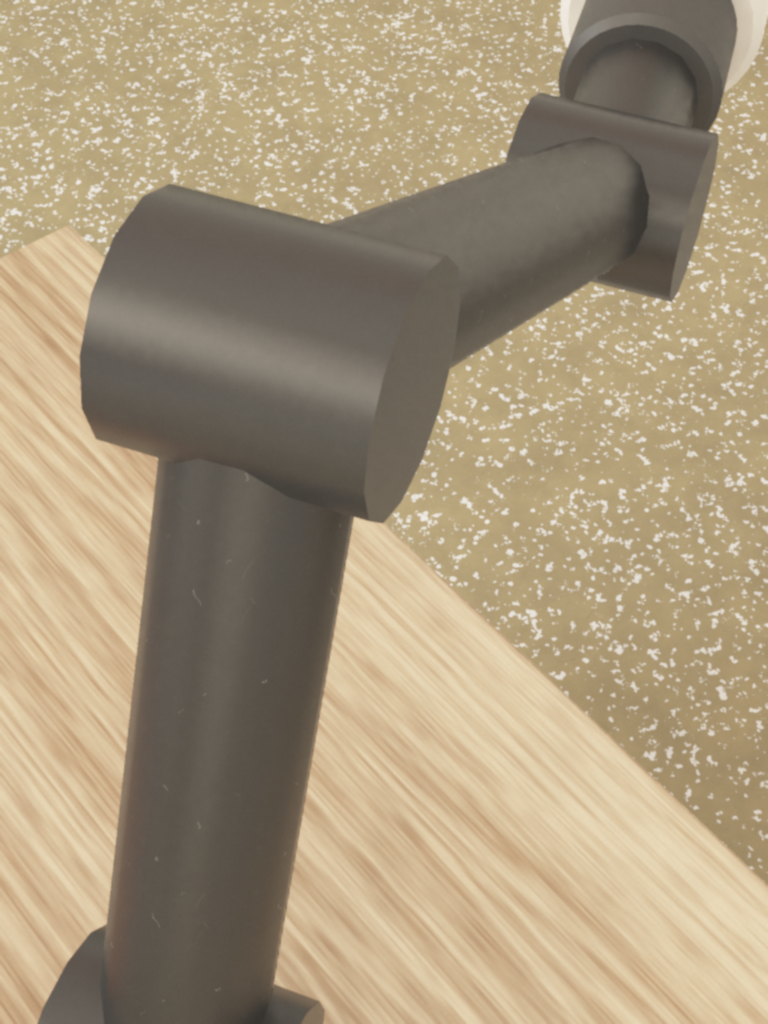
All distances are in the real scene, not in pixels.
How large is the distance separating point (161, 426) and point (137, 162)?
160.3 centimetres

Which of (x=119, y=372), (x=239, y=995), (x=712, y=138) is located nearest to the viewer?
(x=119, y=372)

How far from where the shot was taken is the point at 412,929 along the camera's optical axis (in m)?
0.558

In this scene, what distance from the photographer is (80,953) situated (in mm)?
427

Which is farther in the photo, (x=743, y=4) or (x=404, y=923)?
(x=743, y=4)

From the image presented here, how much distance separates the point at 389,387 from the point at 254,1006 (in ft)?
0.578

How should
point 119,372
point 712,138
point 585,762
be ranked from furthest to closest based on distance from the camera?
point 585,762 → point 712,138 → point 119,372

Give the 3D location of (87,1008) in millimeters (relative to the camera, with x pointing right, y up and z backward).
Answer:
(-75, -126, -416)

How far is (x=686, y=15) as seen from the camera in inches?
23.32

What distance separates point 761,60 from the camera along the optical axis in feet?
6.574

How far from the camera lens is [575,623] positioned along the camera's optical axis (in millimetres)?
1462

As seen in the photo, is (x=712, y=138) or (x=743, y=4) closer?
(x=712, y=138)

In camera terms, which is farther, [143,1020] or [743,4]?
[743,4]

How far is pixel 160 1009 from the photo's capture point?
39.8 cm

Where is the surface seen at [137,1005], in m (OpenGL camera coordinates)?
(-0.060, -0.120, -0.400)

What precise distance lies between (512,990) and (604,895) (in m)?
0.048

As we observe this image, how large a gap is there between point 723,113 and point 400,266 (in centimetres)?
171.5

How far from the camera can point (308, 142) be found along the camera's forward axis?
6.219ft

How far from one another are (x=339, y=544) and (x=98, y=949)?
0.146 m

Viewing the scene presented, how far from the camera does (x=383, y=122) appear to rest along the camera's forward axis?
1.920 meters

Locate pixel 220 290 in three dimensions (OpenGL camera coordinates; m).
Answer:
(-0.032, 0.043, -0.320)

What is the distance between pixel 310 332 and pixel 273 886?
14.6cm

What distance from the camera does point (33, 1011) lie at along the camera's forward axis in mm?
538
